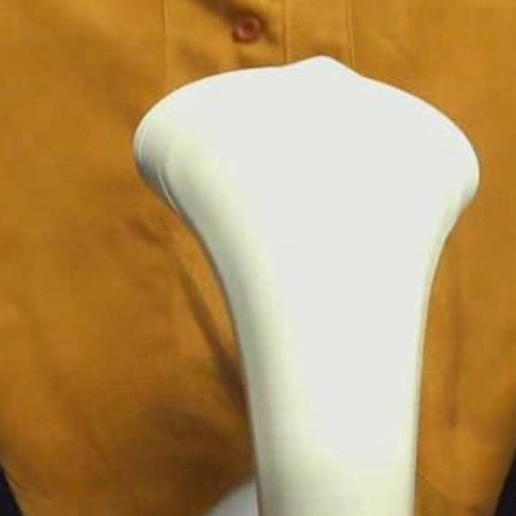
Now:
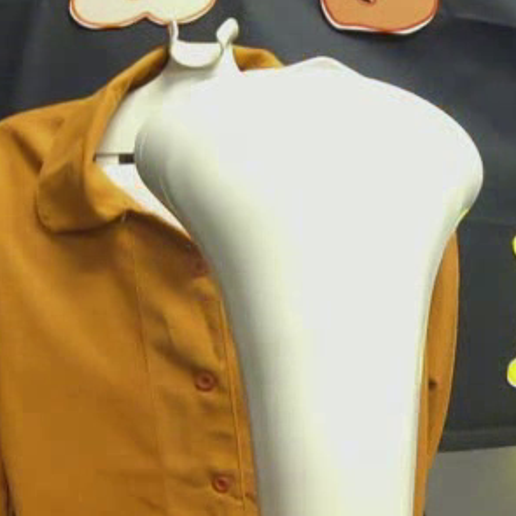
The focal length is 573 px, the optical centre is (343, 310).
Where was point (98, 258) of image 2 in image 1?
out of view
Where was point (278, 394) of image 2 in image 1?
moved
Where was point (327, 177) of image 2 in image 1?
moved
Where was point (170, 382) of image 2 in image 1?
[195, 58]
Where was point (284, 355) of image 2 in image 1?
moved
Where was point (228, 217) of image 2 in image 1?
moved
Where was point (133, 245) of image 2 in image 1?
out of view
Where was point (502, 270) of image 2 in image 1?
out of view
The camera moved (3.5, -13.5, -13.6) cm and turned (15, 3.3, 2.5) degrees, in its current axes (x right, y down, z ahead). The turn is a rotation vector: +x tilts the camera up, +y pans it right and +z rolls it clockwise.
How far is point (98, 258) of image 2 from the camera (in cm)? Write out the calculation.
Same point in image 1: out of view, so can't triangulate
Depth by eye ~ 40.3 cm
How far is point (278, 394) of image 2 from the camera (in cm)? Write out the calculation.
Same point in image 1: it moved, so can't triangulate
Depth by eye ~ 10.6 cm
